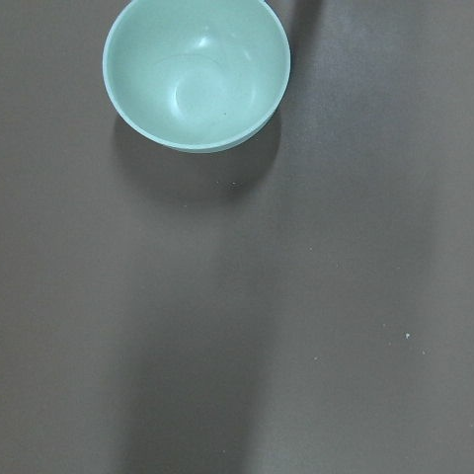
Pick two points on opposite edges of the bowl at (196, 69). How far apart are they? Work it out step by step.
Actual size ~ 13.2 cm
Edges: (104, 76), (288, 76)
Size in the image = 288 - 104 = 184 px
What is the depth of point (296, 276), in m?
0.359
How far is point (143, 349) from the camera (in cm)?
34.7
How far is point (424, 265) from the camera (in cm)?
36.3
